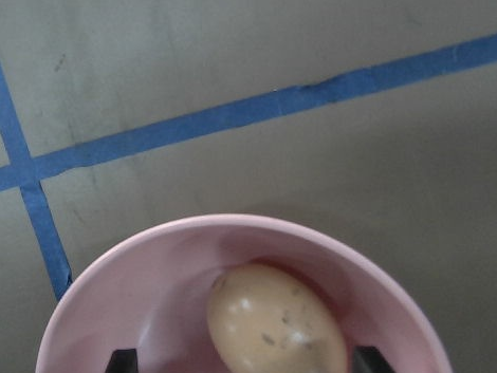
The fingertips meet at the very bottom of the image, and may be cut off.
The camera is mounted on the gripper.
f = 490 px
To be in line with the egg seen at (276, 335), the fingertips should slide 0.012 metres right.
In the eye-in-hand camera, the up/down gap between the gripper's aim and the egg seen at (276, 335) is 0.008 metres up.
